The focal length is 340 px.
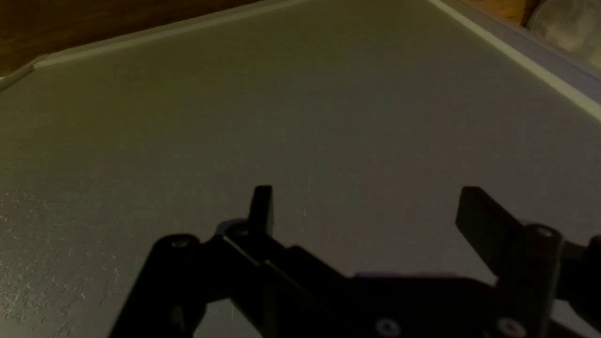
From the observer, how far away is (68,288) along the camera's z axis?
359mm

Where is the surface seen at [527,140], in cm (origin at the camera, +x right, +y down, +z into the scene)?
(25.1, -3.3, 38.5)

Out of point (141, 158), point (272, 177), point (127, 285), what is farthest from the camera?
point (141, 158)

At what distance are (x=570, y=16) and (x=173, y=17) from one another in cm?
129.1

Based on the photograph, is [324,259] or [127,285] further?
[127,285]

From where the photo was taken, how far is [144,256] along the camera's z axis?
0.37m

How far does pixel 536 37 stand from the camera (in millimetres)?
546

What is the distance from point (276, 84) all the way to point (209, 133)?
0.17 m

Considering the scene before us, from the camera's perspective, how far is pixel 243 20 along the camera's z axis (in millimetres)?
1074

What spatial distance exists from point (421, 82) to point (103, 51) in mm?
1078

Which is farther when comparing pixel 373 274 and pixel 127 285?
pixel 127 285

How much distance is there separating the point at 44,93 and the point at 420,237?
1.02 metres

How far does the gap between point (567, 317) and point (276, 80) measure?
1.822 ft

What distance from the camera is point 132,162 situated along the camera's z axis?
53.1 centimetres

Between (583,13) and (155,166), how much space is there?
124.6 cm

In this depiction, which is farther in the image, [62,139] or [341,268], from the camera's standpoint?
[62,139]

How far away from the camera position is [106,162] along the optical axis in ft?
1.81

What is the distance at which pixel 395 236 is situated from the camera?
318 millimetres

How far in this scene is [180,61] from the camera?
0.88 m

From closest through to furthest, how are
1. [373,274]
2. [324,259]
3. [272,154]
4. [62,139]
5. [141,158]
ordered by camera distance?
[373,274], [324,259], [272,154], [141,158], [62,139]

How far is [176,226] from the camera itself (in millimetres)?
400

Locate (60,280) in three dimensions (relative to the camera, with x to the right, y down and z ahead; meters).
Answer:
(-0.259, 0.119, 0.371)

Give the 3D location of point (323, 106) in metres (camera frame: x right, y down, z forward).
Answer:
(0.034, -0.099, 0.538)
